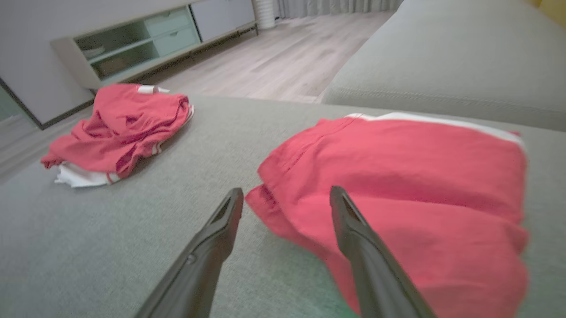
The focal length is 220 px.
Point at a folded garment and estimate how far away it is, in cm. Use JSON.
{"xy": [397, 176], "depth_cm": 14.1}
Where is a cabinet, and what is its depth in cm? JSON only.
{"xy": [146, 39], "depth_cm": 169.1}
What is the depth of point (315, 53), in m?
1.79
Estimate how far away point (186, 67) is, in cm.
211.1
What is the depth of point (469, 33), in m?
0.51
